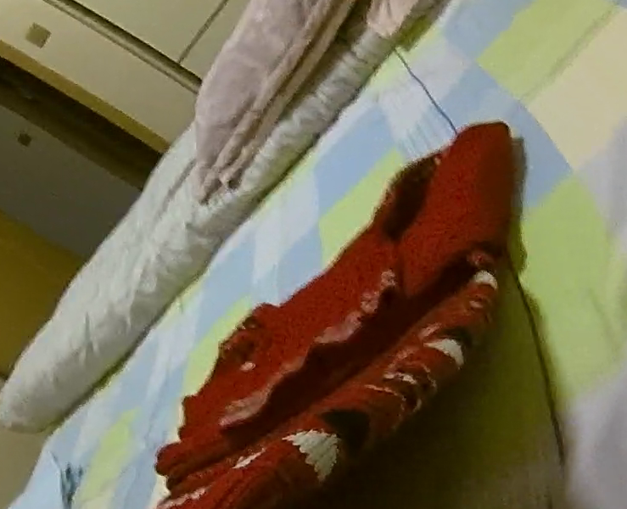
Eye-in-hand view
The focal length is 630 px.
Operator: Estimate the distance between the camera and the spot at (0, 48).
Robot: 2.25 meters
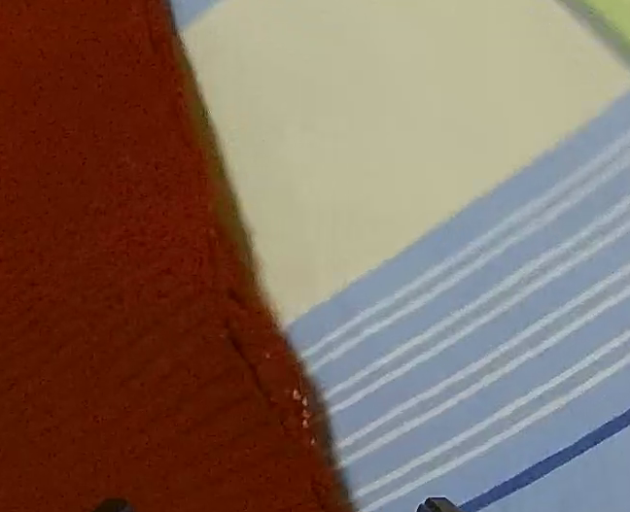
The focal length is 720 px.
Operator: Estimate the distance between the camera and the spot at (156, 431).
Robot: 0.20 meters
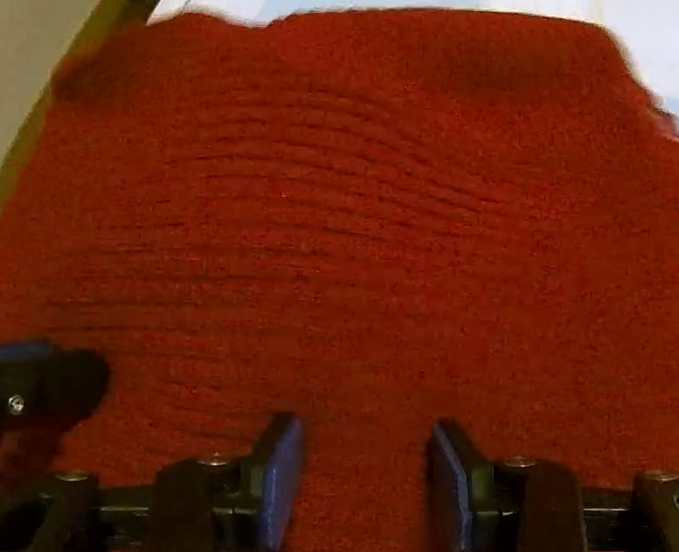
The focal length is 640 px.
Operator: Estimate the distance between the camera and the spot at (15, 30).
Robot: 1.07 meters
